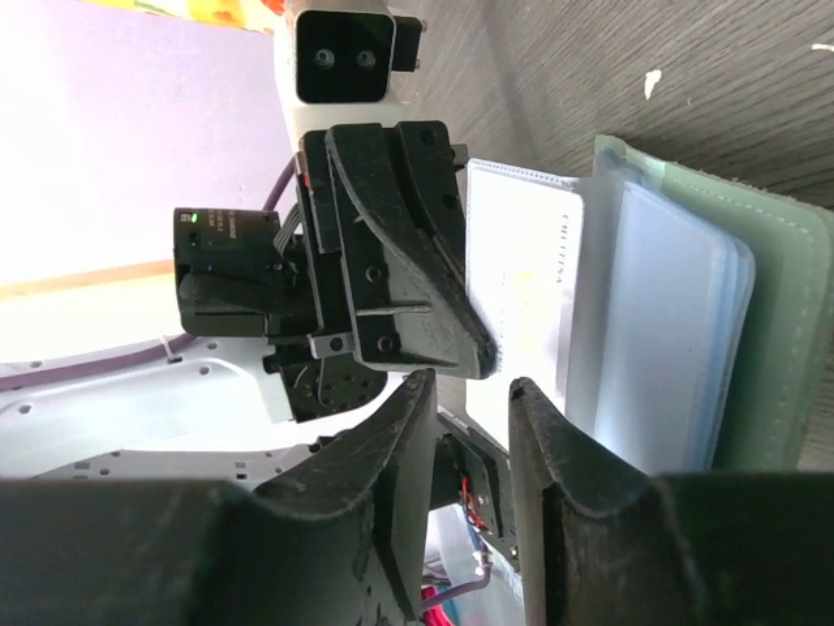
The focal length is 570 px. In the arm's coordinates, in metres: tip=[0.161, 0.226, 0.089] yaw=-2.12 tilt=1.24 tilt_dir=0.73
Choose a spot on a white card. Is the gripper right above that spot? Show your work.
White card: pixel (524, 205)
Going straight down, the gripper lands at: (725, 327)
Gap right in the image ≈ -0.024 m
Gap up in the image ≈ 0.038 m
Image right, in the arm's axes = (cos(yaw), sin(yaw)) = (cos(-2.12), sin(-2.12)) = (-0.522, -0.853)
Image up, in the arm's axes = (-sin(yaw), cos(yaw)) = (0.853, -0.522)
Move = gap right · image right + gap up · image up = -0.024 · (-0.522, -0.853) + 0.038 · (0.853, -0.522) = (0.045, 0.001) m
Target = tip + move = (0.161, 0.226) + (0.045, 0.001) = (0.206, 0.227) m
Length of the move = √(0.045² + 0.001²) = 0.045 m
Lined up (within 0.02 m)? 0.045 ≥ 0.02, so no
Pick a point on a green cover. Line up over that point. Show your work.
Green cover: pixel (794, 234)
Going straight down, the gripper lands at: (725, 327)
Gap right in the image ≈ 0.044 m
Gap up in the image ≈ 0.057 m
Image right, in the arm's axes = (cos(yaw), sin(yaw)) = (cos(-2.12), sin(-2.12)) = (-0.522, -0.853)
Image up, in the arm's axes = (-sin(yaw), cos(yaw)) = (0.853, -0.522)
Move = gap right · image right + gap up · image up = 0.044 · (-0.522, -0.853) + 0.057 · (0.853, -0.522) = (0.026, -0.067) m
Target = tip + move = (0.161, 0.226) + (0.026, -0.067) = (0.187, 0.159) m
Length of the move = √(0.026² + (-0.067)²) = 0.072 m
Lined up before the move (within 0.02 m)? 0.072 ≥ 0.02, so no
